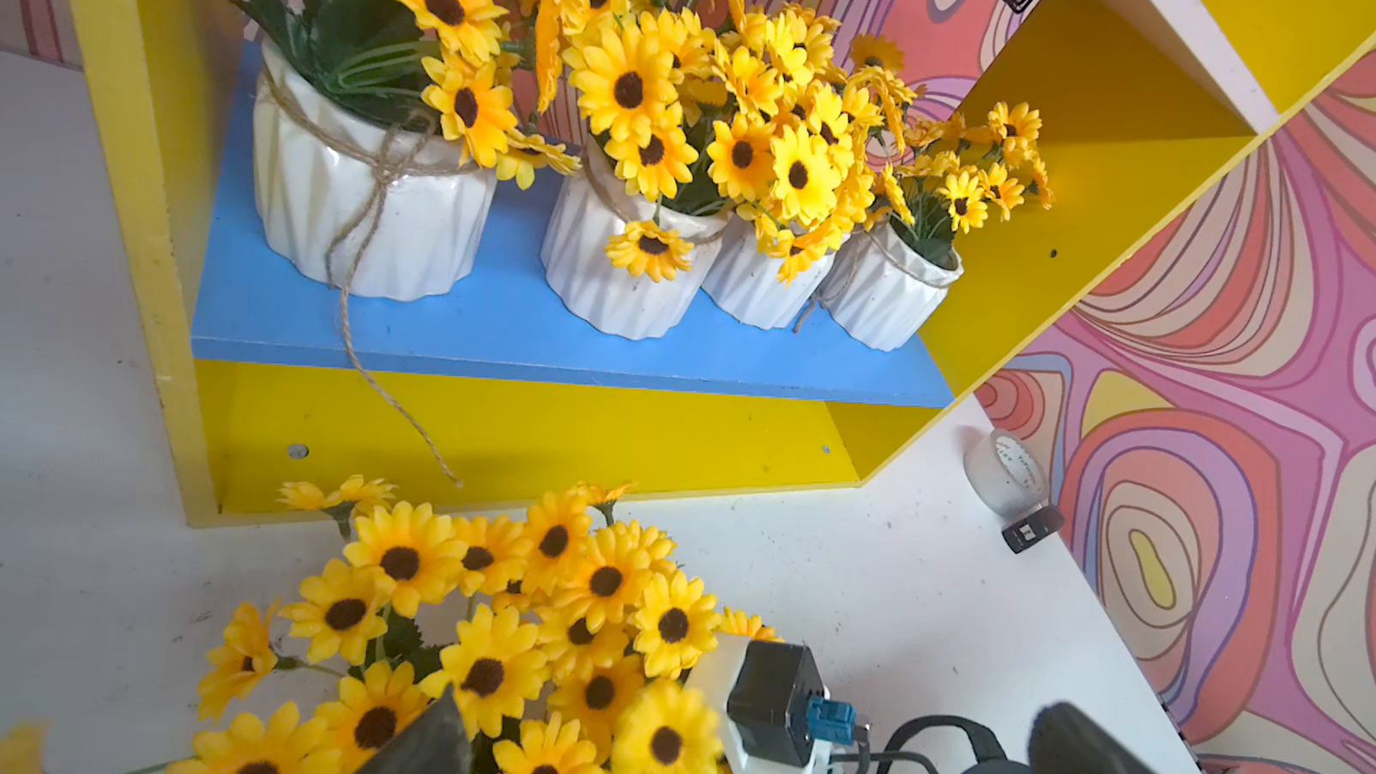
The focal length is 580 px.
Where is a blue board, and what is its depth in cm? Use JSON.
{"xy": [497, 332], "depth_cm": 28.6}
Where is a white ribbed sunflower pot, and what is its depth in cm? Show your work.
Pixel: (887, 285)
Edge pixels: (847, 331), (911, 249)
Size in pixels = sqrt((911 - 847)^2 + (331 - 249)^2) = 104 px
Actual size: about 7.6 cm
Depth = focal length * actual size / size in pixels = 580 * 7.6 / 104 = 42.4 cm
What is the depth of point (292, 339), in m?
0.231
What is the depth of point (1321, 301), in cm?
61.8
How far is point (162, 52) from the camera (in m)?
0.161
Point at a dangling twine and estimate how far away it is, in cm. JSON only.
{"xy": [389, 167], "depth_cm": 21.9}
